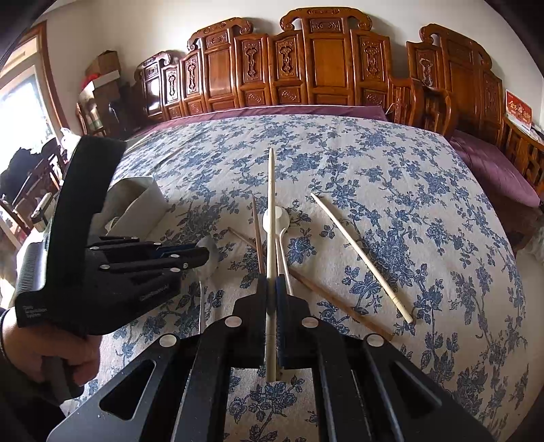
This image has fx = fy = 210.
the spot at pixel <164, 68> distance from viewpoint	1.146 m.
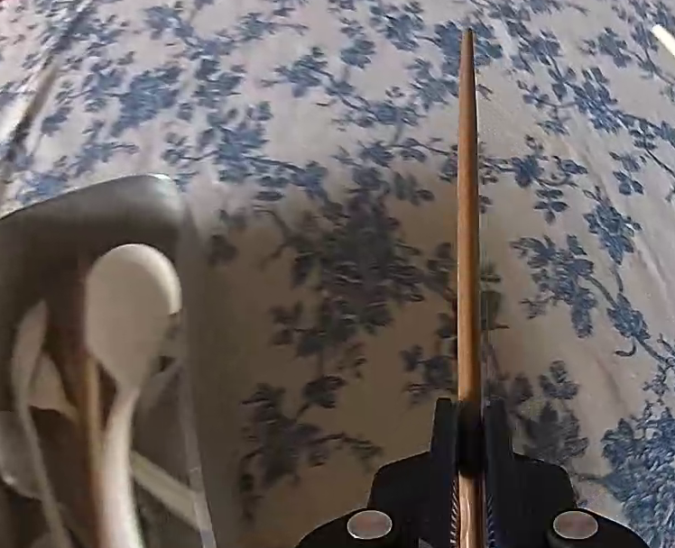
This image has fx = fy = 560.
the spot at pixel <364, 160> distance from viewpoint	0.313 m.
